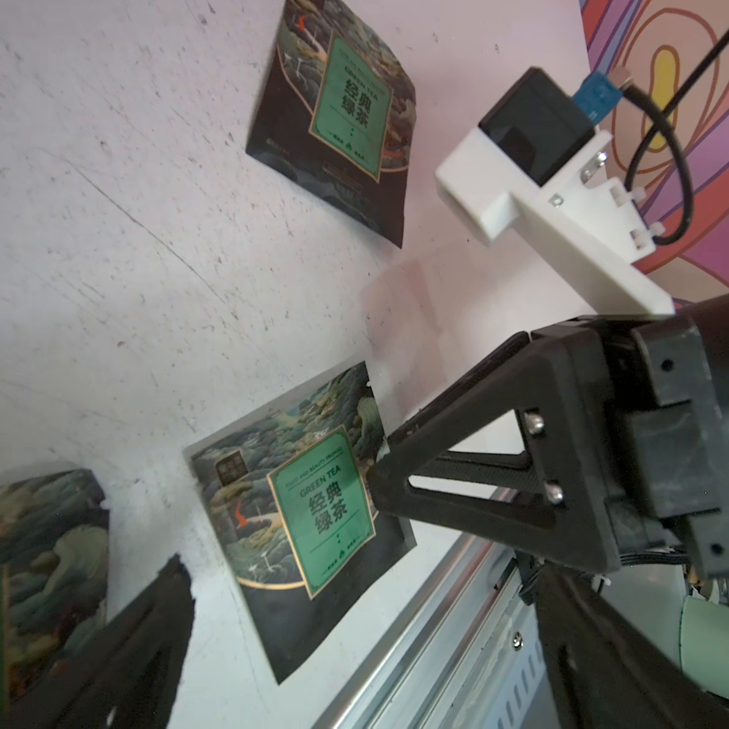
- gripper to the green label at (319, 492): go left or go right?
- Left
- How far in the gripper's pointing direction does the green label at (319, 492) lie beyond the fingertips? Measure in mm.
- 57 mm
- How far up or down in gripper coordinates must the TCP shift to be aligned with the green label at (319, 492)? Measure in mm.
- 27 mm down
